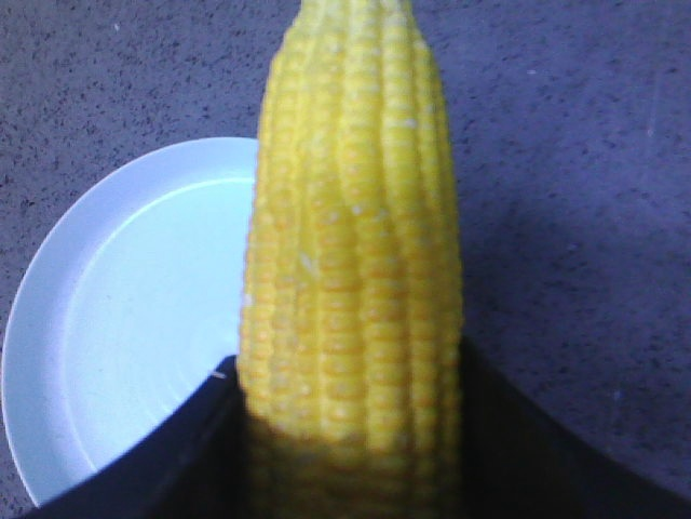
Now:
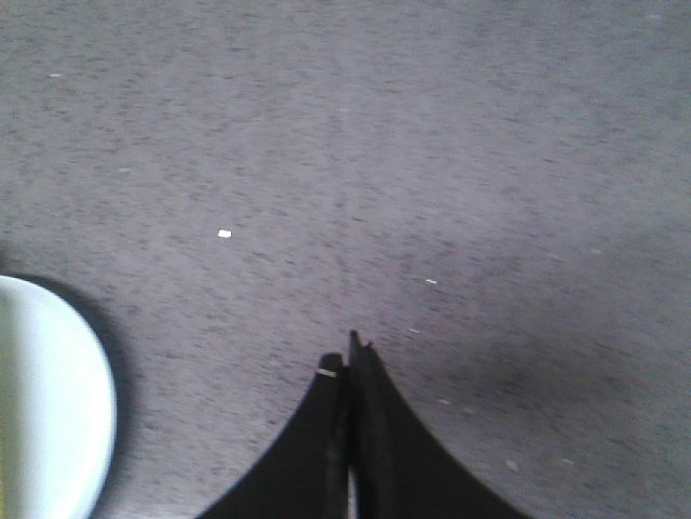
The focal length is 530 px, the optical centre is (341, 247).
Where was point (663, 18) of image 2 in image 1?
out of view
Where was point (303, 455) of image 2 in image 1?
on the gripper
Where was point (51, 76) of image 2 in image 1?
out of view
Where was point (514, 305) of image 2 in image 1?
out of view
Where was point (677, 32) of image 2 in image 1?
out of view
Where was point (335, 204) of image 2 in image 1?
out of view
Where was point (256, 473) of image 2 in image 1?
on the gripper
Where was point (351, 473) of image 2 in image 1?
on the gripper
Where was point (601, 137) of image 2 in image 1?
out of view
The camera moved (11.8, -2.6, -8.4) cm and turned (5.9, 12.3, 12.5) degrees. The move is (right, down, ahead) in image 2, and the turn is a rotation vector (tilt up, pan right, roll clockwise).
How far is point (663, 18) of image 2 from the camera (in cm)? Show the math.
In image 1: out of view, so can't triangulate
Depth ≈ 38.6 cm
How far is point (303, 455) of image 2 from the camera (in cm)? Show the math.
In image 1: it moves with the camera, so can't triangulate
Depth ≈ 7.5 cm
